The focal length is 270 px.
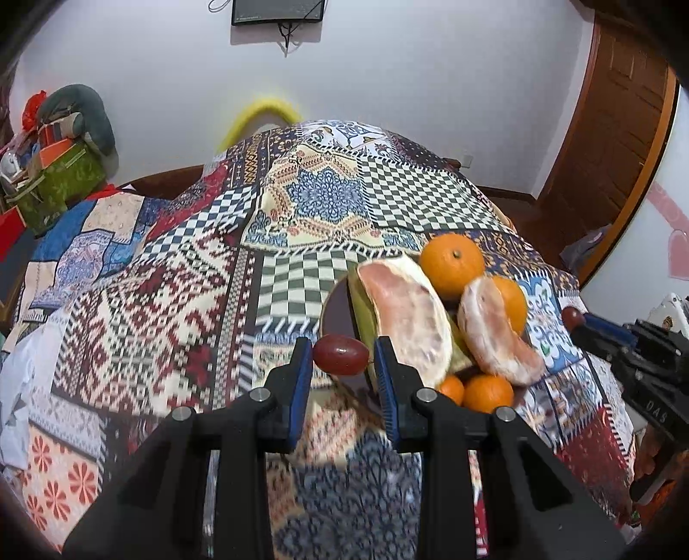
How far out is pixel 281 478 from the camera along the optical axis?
12.7 cm

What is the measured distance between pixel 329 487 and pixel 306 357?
0.335 ft

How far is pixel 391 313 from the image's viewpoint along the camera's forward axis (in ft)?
0.571

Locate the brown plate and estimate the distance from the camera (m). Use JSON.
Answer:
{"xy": [335, 304], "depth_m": 0.224}

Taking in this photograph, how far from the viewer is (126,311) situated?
0.175m

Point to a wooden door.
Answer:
[603,142]

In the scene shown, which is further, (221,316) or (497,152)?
(497,152)

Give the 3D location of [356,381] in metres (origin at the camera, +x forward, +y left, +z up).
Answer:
(0.174, -0.008, -0.071)

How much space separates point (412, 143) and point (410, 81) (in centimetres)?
89.6

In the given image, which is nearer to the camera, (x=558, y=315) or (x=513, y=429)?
(x=513, y=429)

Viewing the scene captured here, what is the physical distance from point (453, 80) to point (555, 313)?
143.5 cm

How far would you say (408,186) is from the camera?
1.478 ft

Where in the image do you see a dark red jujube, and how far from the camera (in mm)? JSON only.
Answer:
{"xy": [340, 353], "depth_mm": 115}

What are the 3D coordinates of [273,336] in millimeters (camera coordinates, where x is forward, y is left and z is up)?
(198, 56, -45)

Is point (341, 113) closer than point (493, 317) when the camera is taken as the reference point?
No

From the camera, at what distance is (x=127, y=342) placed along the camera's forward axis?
0.160 m

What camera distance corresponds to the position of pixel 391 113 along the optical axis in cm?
121.1

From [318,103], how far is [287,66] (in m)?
0.257

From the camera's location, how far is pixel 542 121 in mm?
1291

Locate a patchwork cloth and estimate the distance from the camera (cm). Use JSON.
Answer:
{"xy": [319, 203], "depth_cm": 36.5}

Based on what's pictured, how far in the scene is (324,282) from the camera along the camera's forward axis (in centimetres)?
24.7
